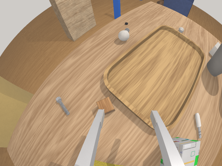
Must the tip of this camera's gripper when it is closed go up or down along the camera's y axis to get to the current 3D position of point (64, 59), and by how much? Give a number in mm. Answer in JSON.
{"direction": "up", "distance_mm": 105}

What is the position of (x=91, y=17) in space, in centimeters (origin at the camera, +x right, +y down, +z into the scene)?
(-31.0, -94.8, 117.8)

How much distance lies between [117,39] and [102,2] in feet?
7.902

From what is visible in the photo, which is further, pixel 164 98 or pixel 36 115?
pixel 36 115

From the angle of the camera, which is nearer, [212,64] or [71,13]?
[212,64]

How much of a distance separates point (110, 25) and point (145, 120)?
314mm

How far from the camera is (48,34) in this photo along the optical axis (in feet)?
4.941

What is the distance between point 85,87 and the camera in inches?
8.58

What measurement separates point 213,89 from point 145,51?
0.803 ft

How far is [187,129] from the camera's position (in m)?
0.150

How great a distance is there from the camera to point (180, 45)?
23.7 centimetres

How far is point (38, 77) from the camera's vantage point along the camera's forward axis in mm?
1099

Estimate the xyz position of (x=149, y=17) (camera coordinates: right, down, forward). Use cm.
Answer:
(14.7, -26.8, 31.1)

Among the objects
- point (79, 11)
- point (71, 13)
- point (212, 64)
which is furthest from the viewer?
point (79, 11)

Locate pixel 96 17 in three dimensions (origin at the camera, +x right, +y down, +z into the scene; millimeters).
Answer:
(-288, -1198, 1488)

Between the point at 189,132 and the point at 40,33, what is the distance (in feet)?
8.555

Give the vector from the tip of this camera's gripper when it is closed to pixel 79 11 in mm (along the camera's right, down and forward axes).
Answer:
(-443, -947, 872)

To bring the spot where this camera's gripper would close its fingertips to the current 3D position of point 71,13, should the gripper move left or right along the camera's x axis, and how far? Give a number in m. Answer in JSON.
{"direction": "left", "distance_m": 0.523}

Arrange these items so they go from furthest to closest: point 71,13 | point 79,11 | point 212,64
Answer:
point 79,11 > point 71,13 > point 212,64

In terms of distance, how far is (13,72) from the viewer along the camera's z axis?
1273 millimetres

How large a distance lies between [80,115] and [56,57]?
4.215ft

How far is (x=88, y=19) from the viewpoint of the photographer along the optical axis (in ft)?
3.884

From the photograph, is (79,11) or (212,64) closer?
(212,64)

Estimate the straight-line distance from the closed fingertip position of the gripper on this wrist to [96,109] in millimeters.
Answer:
100

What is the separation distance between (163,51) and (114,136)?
24.6 cm

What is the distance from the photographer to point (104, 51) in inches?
10.01

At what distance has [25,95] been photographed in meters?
0.759
